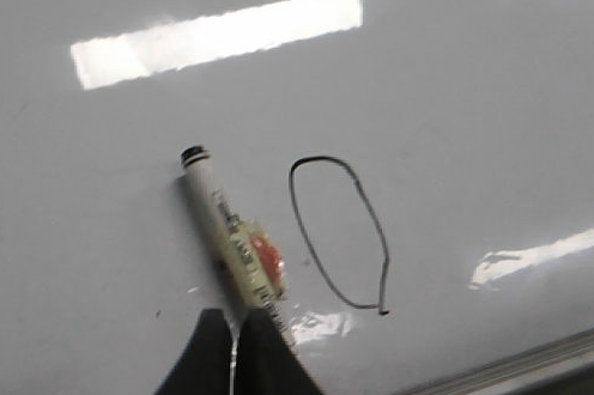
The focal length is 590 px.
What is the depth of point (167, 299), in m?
0.30
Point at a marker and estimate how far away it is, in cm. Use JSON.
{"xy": [240, 243], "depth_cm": 29.6}
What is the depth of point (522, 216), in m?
0.35
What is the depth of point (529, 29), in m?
0.39
